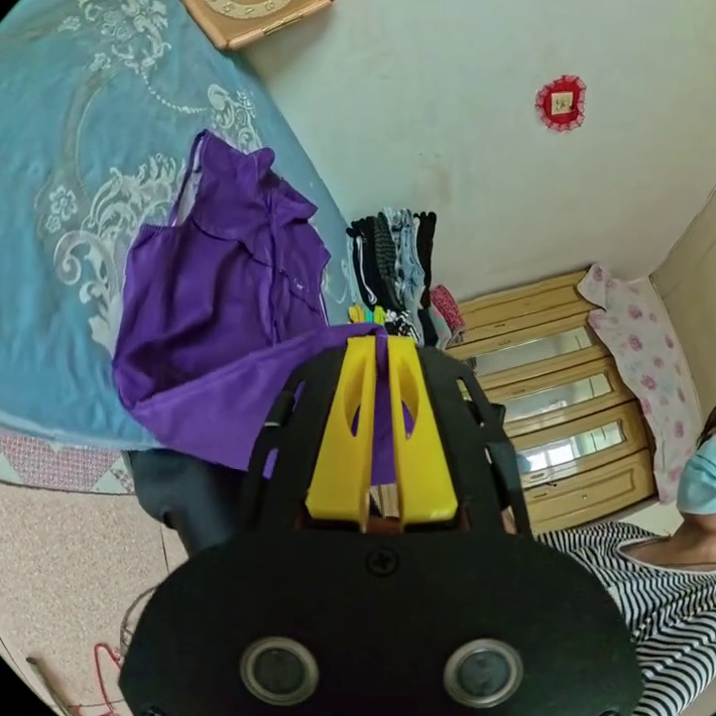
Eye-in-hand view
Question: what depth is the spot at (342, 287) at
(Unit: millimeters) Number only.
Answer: 1089

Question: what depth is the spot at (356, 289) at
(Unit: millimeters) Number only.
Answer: 1183

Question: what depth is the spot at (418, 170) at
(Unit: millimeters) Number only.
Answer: 1096

